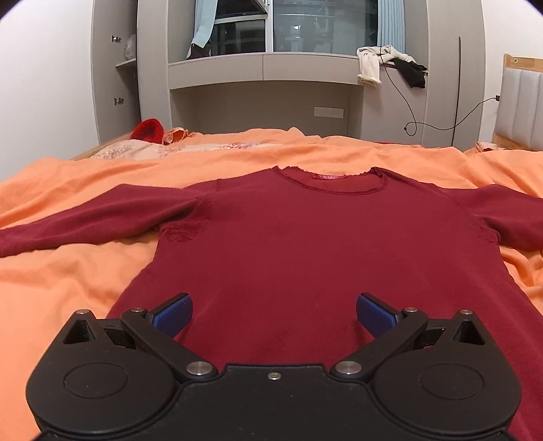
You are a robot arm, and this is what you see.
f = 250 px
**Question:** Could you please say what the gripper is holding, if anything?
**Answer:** Nothing; it looks empty.

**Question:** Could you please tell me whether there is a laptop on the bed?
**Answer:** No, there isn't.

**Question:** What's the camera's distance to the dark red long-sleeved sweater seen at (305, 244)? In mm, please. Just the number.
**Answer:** 249

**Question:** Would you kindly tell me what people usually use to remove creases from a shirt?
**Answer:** A clothes iron.

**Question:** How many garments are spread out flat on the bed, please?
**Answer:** There is one garment spread out flat on the bed.

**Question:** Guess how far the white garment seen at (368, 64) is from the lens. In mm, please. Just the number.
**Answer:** 1274

